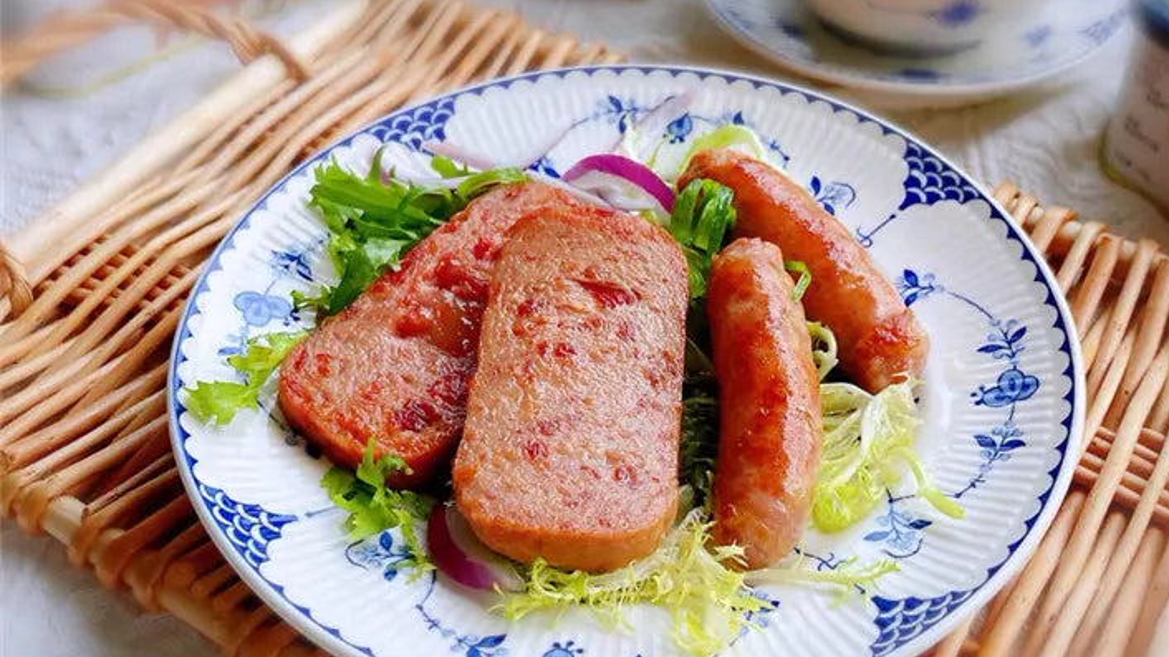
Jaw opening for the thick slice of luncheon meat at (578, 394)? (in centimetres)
5.0cm
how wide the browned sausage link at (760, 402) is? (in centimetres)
2.3cm
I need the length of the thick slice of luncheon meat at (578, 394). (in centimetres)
8.7cm
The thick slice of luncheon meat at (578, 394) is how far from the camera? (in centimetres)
47.6cm
